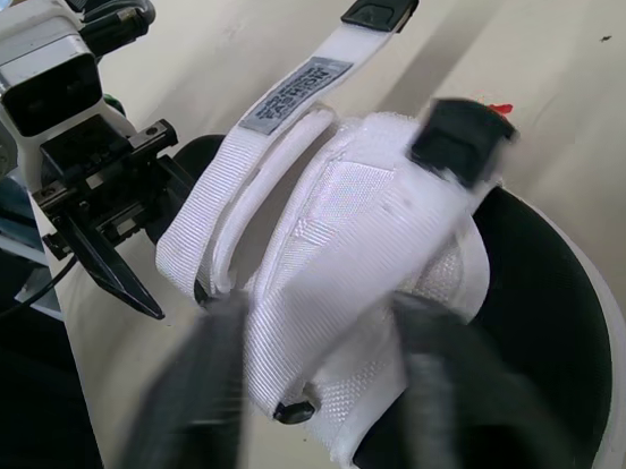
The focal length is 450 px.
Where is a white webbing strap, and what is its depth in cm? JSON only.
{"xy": [348, 49], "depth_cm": 15.0}
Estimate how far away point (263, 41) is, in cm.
33.5
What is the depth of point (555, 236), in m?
0.131
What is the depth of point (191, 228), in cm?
15.0
